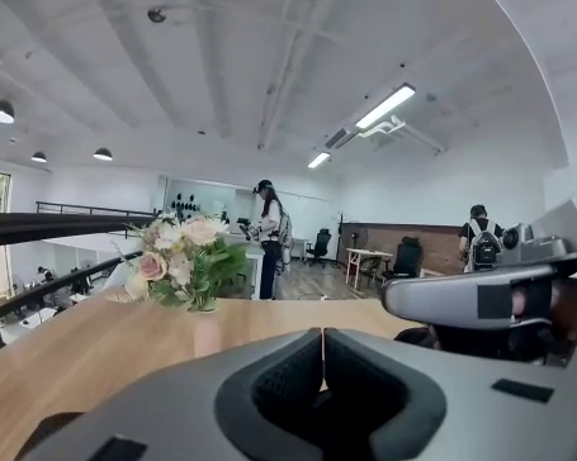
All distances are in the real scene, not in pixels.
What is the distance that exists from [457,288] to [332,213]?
600.0cm

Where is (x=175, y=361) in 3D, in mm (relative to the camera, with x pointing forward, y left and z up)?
(335, 249, -272)

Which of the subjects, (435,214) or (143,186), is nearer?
(435,214)

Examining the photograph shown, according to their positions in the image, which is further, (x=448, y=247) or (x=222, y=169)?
(x=222, y=169)

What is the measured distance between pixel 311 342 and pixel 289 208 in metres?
5.692

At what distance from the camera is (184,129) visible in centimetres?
517.6

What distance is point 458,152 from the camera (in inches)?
90.10

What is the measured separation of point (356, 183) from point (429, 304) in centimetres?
557.9

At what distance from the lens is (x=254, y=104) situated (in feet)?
12.231

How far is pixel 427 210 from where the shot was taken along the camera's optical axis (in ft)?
9.418

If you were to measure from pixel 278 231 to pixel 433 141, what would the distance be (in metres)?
2.918

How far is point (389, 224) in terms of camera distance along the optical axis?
379.4 centimetres

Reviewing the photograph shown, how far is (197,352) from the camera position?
34.4cm

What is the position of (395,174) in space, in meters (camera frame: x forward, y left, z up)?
(3.746, -2.329, 1.288)

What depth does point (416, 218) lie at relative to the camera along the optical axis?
3.101m

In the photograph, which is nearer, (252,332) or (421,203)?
(252,332)

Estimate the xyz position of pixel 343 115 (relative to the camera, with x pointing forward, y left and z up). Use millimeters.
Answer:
(3431, -1035, 2338)

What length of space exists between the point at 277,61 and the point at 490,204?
3686 mm

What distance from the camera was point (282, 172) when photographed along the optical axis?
5.793m

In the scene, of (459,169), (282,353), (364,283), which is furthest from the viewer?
(364,283)

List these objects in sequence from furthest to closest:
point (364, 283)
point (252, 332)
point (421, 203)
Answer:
point (364, 283)
point (421, 203)
point (252, 332)

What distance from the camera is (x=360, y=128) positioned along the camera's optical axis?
2.784m

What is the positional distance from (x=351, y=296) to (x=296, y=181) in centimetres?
392.6
